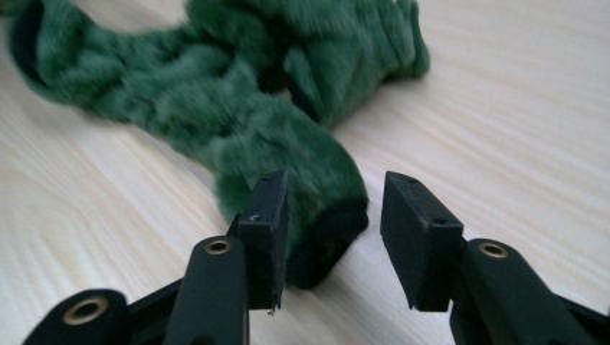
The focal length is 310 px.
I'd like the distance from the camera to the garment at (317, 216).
11.3 cm
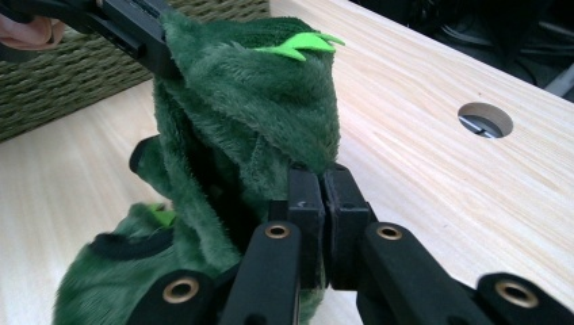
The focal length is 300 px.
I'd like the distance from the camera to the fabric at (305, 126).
9.6 cm
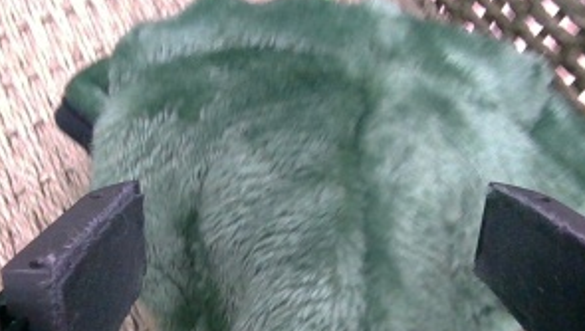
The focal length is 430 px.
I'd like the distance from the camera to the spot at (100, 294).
7.3 cm
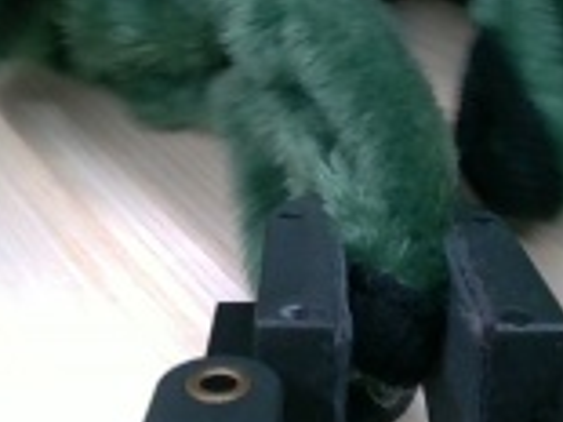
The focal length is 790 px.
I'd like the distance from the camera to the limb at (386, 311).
8.8 cm
